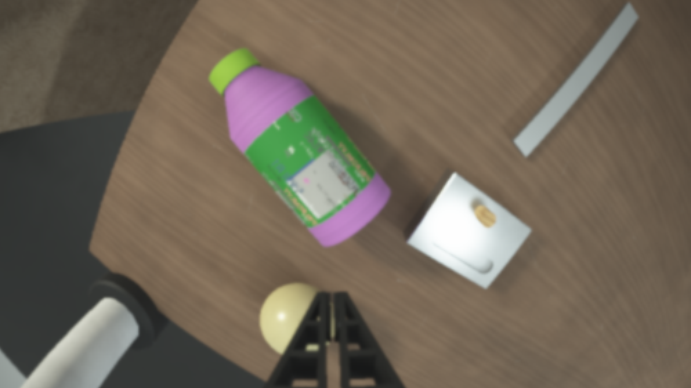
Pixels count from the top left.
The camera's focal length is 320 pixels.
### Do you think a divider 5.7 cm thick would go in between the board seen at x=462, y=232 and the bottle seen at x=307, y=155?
no

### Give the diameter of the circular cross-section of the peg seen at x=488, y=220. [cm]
1.1

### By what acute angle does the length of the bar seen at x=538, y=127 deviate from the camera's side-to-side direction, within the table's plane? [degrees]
47

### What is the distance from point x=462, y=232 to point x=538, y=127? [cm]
9.4

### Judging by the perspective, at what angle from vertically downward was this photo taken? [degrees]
16

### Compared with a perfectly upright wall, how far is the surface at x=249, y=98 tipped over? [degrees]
59

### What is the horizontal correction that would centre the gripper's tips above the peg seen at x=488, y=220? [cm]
9.7

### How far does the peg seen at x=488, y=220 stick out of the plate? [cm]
1.4

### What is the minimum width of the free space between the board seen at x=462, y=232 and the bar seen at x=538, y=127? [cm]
4.0

